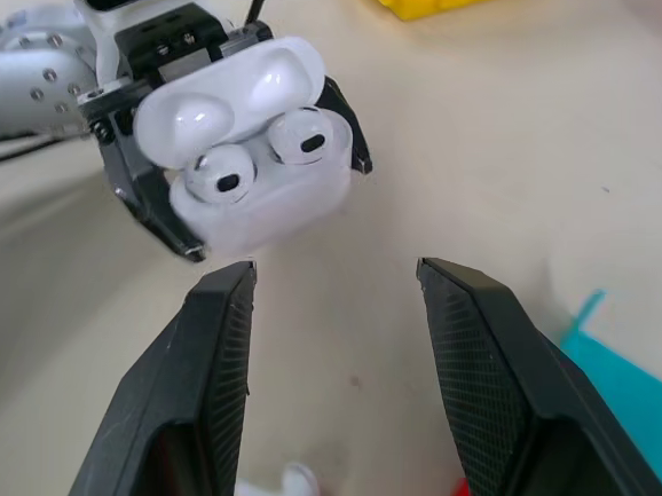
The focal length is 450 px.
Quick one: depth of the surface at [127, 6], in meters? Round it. 0.16 m.
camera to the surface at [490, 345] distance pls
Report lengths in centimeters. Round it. 7 cm.
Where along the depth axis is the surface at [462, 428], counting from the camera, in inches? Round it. 3 in.
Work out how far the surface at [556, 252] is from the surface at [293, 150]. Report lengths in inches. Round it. 6 in.
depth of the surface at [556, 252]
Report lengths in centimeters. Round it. 22 cm.
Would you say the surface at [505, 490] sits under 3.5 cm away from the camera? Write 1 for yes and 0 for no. 0
